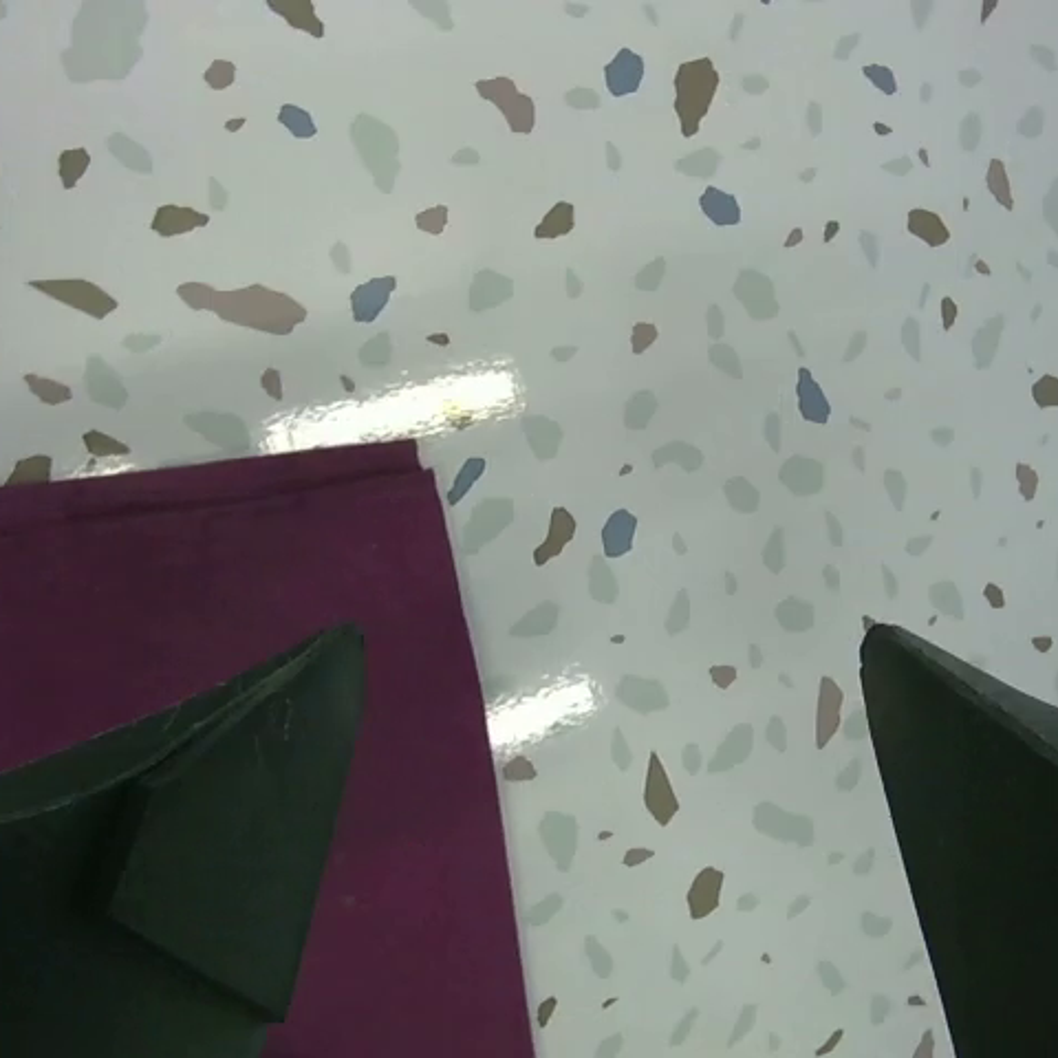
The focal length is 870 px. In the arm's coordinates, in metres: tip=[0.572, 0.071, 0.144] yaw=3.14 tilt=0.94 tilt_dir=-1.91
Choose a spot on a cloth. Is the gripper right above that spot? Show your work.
Cloth: at (69, 607)
Spot straight below the gripper: (450, 598)
Error right in the image ~ -0.098 m
Error up in the image ~ 0.001 m
Image right, in the arm's axes = (cos(yaw), sin(yaw)) = (cos(3.14), sin(3.14)) = (-1.000, 0.002)
Image up, in the arm's axes = (-sin(yaw), cos(yaw)) = (-0.002, -1.000)
Move = error right * image right + error up * image up = -0.098 * (-1.000, 0.002) + 0.001 * (-0.002, -1.000) = (0.098, -0.001) m
Target = tip + move = (0.572, 0.071) + (0.098, -0.001) = (0.670, 0.070) m
Distance to move = sqrt(0.098**2 + (-0.001)**2) = 0.098 m
Lined up (within 0.02 m)? 0.098 >= 0.02, so no
